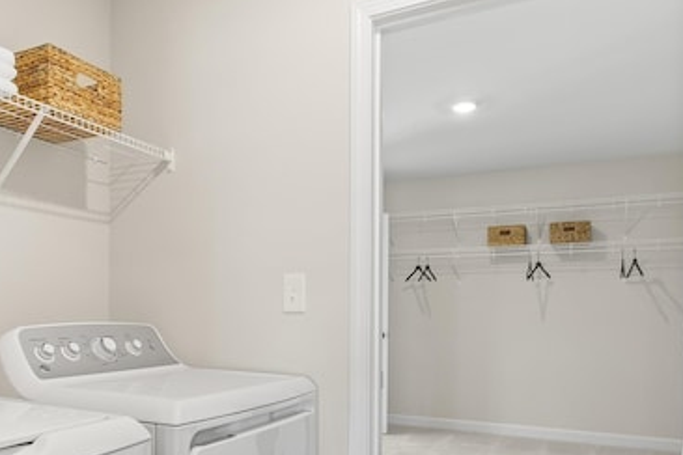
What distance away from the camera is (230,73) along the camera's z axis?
2.16 m

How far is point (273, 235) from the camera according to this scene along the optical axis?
6.62ft

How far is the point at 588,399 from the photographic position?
5094 millimetres

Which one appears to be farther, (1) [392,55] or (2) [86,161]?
(1) [392,55]

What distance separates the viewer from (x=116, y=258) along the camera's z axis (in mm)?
2293

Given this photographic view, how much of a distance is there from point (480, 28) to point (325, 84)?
1245 mm

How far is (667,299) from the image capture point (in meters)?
4.96

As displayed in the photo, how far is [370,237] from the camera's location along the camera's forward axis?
1888 millimetres

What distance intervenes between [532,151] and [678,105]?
115 cm

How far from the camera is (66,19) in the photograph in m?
2.22

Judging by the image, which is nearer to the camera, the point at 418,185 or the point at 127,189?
the point at 127,189

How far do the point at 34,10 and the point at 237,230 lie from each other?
1.00 meters

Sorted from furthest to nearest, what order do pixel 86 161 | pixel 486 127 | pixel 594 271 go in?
pixel 594 271 → pixel 486 127 → pixel 86 161

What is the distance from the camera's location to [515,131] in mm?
4456

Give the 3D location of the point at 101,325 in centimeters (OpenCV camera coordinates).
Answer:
(-76, 31, 189)

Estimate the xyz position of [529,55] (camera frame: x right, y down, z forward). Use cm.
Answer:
(89, -82, 322)

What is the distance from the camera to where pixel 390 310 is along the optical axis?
586 cm

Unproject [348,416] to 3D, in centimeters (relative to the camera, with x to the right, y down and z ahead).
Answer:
(2, 57, 183)

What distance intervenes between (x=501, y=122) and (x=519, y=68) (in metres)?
0.90

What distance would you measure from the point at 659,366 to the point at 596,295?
2.27ft

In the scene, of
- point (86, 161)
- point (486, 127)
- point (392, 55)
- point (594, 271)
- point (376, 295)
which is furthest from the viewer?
point (594, 271)

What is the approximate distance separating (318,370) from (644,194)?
4057 mm
